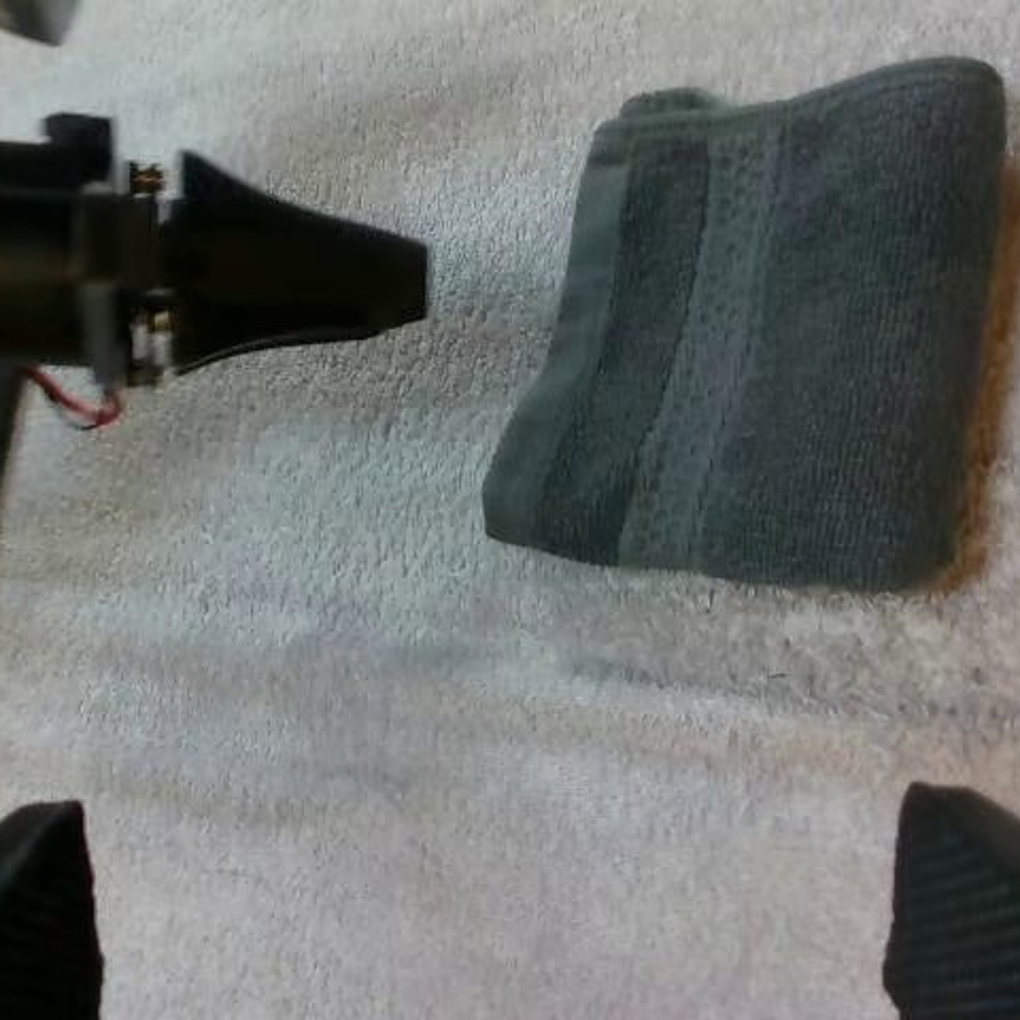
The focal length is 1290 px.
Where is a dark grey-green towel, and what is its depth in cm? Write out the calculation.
Position in the image: (749, 404)
Opposite edges: (712, 574), (773, 104)
Span in the image = sqrt((773 - 712)**2 + (574 - 104)**2) = 474 px
Real span ~ 14.1 cm
Distance from the camera = focal length * real span / span in the image = 1290 * 14.1 / 474 = 38.4 cm
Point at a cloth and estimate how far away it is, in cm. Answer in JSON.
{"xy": [398, 763], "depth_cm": 42.1}
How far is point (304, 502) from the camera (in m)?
0.472
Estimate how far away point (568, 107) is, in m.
0.448
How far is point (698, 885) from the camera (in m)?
0.356
